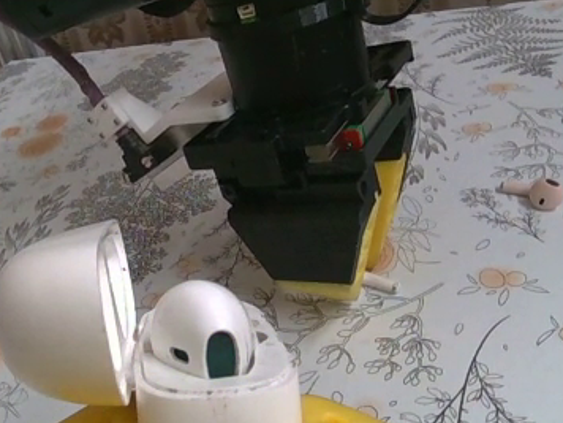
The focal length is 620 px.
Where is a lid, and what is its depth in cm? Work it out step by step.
Position in the image: (65, 311)
Edges: (64, 233), (64, 400)
Size in the image = 400 - 233 = 167 px
Physical size ≈ 2.0 cm
Depth = focal length · physical size / size in the image = 620 · 2.0 / 167 = 7.4 cm
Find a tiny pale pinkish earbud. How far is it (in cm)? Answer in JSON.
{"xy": [546, 195], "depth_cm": 30.5}
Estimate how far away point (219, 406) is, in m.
0.067
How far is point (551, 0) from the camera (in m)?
0.523
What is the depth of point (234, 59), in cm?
23.7
